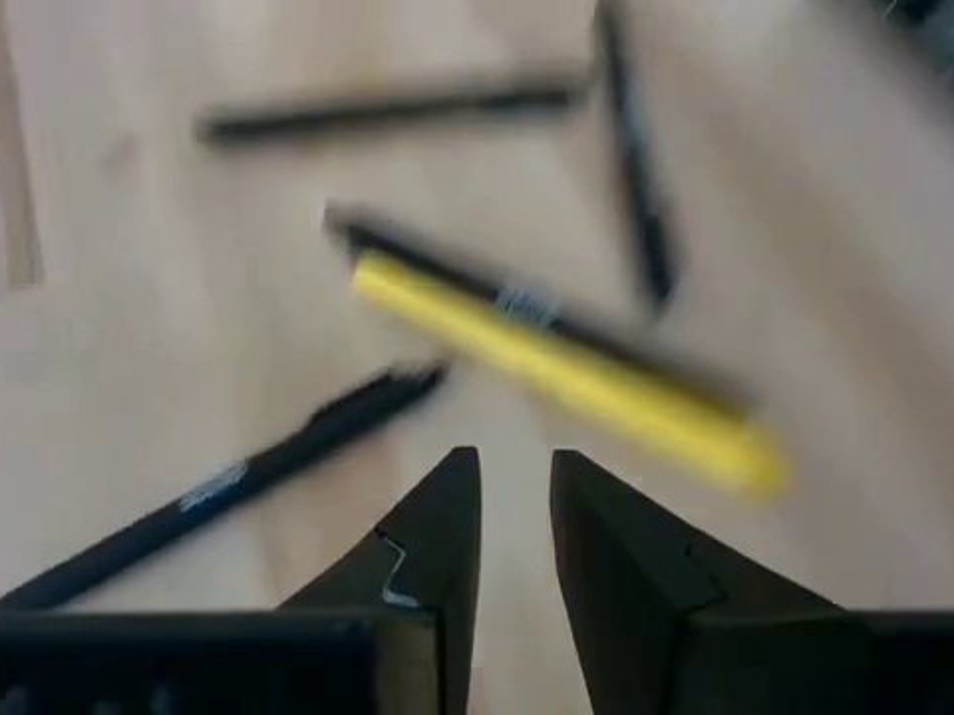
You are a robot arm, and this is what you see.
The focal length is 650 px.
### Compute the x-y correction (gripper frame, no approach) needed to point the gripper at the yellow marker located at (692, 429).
5.4 centimetres right, 2.2 centimetres down

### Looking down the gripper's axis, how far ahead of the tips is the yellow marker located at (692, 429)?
~6.4 centimetres

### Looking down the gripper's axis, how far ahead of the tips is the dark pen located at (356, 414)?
~7.3 centimetres

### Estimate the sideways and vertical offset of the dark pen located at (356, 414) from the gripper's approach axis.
3.9 centimetres left, 2.1 centimetres down

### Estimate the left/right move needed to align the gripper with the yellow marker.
5.4 centimetres right

